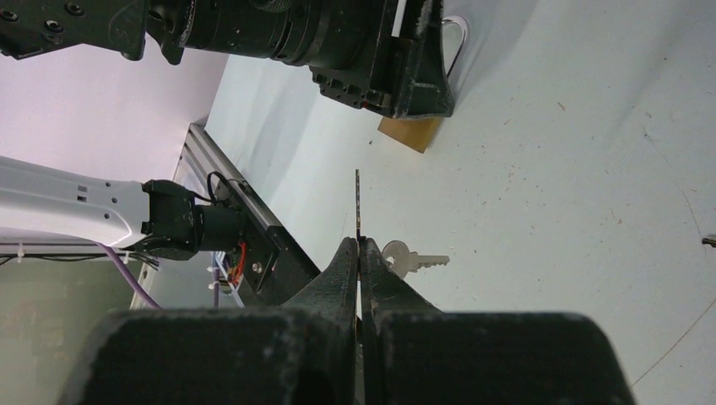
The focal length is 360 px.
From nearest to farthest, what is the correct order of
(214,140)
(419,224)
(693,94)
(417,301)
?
(417,301) → (693,94) → (419,224) → (214,140)

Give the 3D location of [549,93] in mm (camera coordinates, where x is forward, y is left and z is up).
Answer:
(250, -131, 77)

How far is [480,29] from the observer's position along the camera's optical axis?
0.293 m

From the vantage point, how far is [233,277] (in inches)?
19.66

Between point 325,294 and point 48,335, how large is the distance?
221.3cm

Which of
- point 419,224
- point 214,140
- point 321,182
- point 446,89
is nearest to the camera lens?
point 446,89

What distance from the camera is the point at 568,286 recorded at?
0.756 ft

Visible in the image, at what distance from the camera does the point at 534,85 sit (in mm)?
258

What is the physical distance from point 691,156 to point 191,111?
73.8cm

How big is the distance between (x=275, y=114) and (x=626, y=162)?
1.336 feet

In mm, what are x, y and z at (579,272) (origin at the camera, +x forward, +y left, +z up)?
(227, -138, -43)

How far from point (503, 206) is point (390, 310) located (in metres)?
0.212

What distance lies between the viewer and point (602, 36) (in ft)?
0.760

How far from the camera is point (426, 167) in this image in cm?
31.6

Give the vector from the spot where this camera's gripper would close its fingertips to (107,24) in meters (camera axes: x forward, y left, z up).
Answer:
(0.001, 0.106, 0.092)

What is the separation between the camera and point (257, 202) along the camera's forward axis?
0.503 meters

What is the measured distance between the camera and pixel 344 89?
25.3 cm

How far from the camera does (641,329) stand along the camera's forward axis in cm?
20.3

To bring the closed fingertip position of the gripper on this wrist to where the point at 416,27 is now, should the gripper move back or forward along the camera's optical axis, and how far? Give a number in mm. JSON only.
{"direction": "forward", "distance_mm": 70}

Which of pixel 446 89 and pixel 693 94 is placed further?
pixel 446 89

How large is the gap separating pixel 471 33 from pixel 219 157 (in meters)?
0.452

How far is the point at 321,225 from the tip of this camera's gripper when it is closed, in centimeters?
26.1

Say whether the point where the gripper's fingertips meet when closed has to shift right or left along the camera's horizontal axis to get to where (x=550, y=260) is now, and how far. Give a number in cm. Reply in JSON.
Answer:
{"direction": "right", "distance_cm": 12.6}

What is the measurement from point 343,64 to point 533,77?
138mm

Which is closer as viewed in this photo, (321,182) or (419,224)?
(419,224)

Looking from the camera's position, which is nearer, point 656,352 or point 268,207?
point 656,352

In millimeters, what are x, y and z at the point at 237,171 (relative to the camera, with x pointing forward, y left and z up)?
(559, 190, 50)
